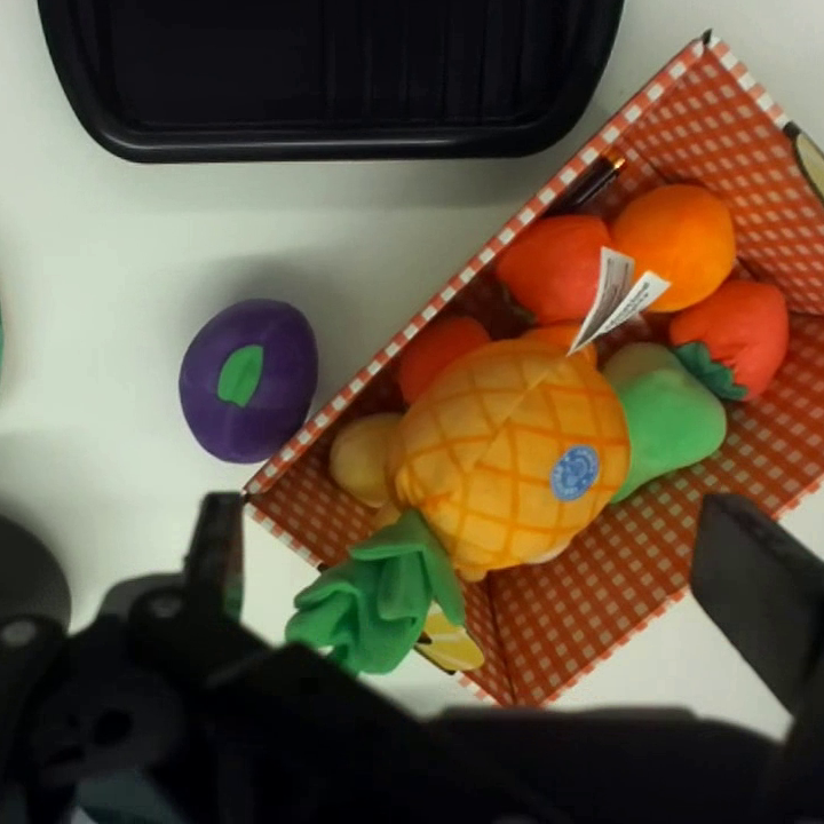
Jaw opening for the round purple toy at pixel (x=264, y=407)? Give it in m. 0.07 m
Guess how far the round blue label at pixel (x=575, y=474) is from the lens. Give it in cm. 32 cm
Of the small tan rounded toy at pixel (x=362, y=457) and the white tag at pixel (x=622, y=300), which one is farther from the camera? The small tan rounded toy
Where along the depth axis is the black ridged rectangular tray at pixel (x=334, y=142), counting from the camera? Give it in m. 0.39 m
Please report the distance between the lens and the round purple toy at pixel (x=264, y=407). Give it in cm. 39 cm
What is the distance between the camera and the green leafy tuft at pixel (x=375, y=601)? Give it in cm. 32 cm
